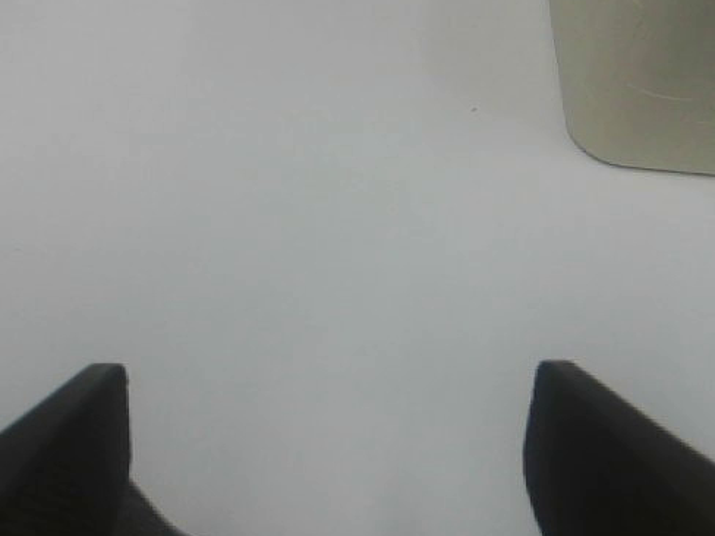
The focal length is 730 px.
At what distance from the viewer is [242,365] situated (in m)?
0.35

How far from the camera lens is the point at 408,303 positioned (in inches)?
14.49

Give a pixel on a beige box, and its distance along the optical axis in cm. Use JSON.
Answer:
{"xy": [680, 31], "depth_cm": 31.7}

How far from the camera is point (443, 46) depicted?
460 mm

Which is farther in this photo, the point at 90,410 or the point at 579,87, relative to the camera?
the point at 579,87

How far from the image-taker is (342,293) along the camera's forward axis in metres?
0.37

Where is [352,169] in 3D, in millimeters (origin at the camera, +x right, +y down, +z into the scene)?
(-3, -56, 408)

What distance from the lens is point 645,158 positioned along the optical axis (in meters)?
0.41

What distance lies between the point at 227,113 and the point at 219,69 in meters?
0.04

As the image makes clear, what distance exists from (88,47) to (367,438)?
29.5cm

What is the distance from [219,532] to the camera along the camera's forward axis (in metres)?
0.31

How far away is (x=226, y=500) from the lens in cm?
31.8

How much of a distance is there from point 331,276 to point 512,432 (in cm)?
11.3

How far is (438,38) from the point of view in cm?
46.3

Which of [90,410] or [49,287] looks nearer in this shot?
[90,410]

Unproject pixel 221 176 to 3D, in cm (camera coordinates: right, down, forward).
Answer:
(-7.5, -5.1, 40.1)

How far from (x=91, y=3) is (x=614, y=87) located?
32.6 centimetres
